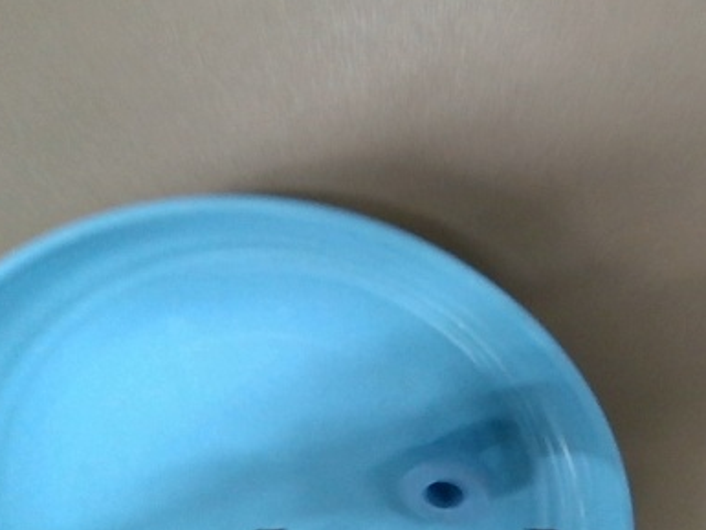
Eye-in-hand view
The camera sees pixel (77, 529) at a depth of 20.6 cm.
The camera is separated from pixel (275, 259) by 18.1 cm.
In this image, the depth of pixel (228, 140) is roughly 18.5 cm.
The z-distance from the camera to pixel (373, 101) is 17.9 cm.
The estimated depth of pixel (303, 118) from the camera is 18.2 cm.
